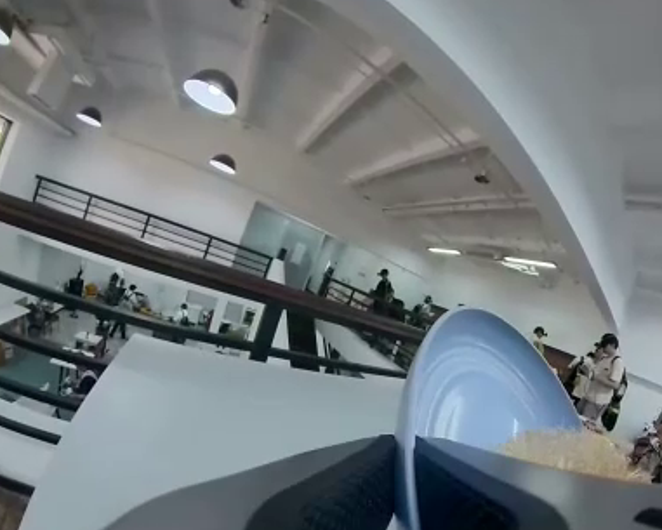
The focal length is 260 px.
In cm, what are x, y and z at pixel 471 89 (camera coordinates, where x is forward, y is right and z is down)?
(104.4, 61.2, -86.7)

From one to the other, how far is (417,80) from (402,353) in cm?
409.1

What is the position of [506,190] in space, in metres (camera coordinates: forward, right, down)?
(3.729, 2.819, -1.356)

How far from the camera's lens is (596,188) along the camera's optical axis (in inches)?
66.99

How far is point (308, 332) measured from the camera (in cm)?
568.3

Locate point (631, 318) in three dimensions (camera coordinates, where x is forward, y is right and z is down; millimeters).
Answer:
(2823, 5472, 769)

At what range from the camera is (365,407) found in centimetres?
70.7

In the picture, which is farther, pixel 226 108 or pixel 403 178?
pixel 403 178

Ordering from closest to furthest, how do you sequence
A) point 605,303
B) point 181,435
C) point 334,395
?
point 181,435
point 334,395
point 605,303

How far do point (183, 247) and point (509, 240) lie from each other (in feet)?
22.997

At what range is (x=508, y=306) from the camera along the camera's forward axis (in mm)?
4963

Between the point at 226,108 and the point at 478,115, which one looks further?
the point at 226,108

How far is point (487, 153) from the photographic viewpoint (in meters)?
3.238

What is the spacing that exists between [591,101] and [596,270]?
5.573 ft

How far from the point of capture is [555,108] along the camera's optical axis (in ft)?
4.300

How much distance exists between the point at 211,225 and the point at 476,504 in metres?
6.440

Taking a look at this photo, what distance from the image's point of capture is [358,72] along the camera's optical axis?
3299mm

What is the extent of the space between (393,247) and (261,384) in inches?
245.37

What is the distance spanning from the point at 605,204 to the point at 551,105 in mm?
1526

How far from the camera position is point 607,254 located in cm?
200.1

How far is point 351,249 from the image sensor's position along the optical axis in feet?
22.629

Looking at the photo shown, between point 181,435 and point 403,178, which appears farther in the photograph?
point 403,178

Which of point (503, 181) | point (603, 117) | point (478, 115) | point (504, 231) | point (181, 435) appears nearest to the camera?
point (181, 435)
